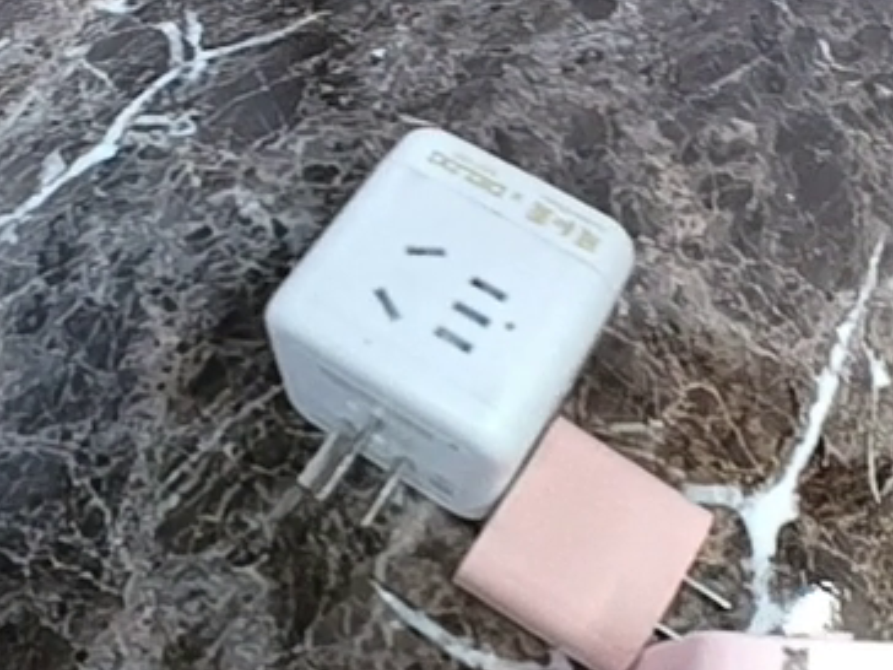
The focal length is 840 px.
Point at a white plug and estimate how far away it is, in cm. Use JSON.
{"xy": [437, 325], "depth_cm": 15.4}
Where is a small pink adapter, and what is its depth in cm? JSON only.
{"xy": [585, 553], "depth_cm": 16.6}
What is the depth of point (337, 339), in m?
0.16
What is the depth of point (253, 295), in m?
0.23
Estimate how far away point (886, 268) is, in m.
0.22
